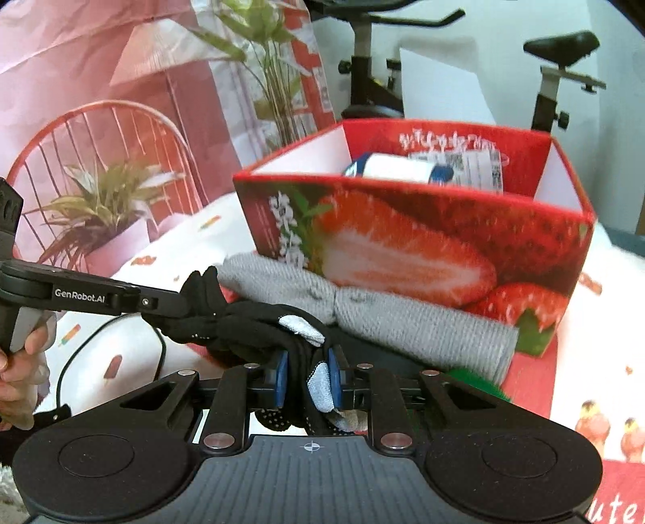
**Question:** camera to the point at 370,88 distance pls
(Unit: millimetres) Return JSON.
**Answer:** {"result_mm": 811}

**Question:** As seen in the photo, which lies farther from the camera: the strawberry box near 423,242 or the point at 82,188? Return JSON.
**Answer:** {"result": "point at 82,188"}

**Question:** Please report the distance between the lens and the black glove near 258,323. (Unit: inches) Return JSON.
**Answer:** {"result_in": 6.6}

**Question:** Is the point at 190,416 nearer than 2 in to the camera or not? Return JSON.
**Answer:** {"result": false}

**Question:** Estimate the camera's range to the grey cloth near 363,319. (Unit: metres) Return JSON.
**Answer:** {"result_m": 0.232}

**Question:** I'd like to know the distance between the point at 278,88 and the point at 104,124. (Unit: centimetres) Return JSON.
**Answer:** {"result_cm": 45.2}

